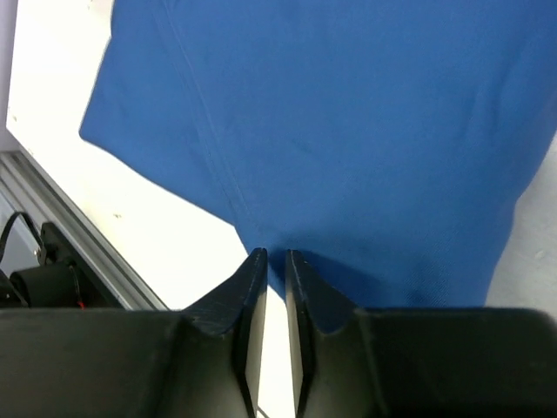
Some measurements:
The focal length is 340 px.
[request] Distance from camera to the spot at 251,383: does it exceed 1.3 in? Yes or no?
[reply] yes
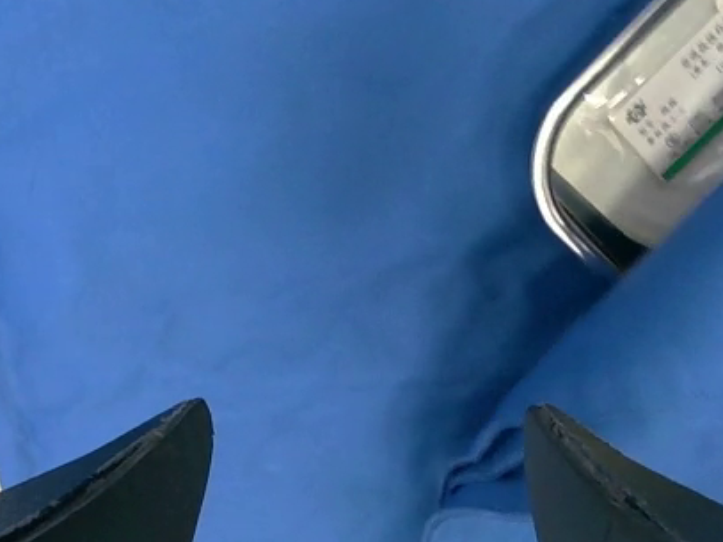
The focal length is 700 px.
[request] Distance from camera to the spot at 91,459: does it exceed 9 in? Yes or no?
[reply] no
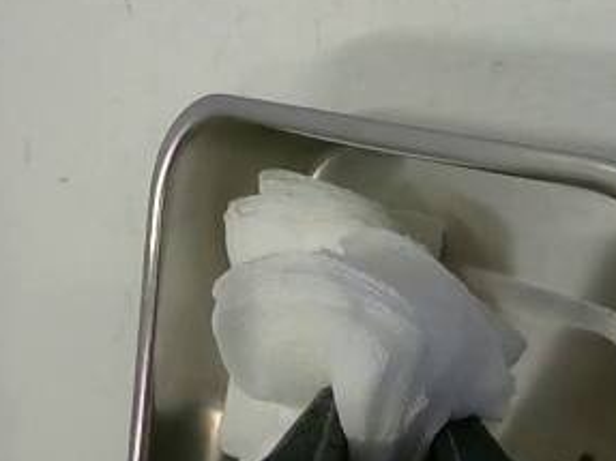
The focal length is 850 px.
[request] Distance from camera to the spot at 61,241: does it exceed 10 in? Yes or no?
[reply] yes
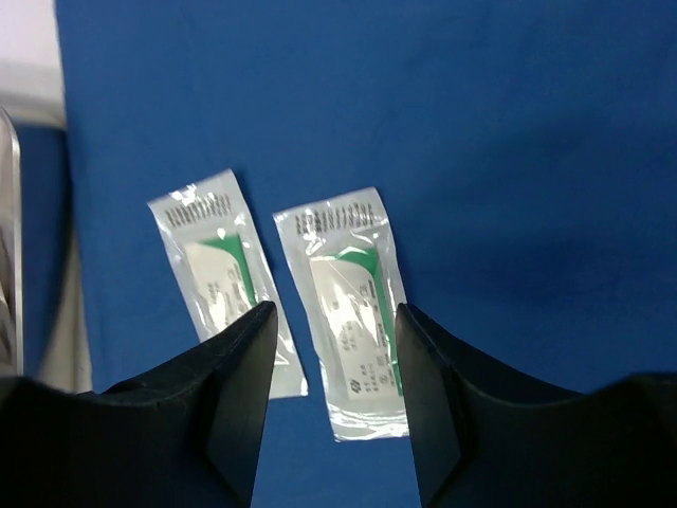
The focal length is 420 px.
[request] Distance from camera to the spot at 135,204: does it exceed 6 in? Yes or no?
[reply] yes
